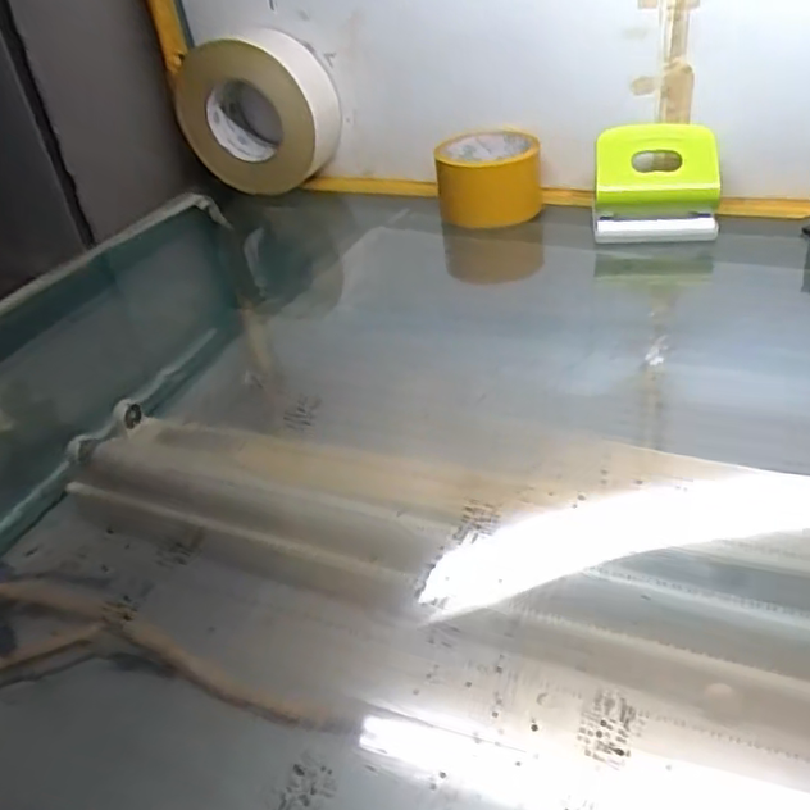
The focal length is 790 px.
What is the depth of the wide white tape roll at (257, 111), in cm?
74.4
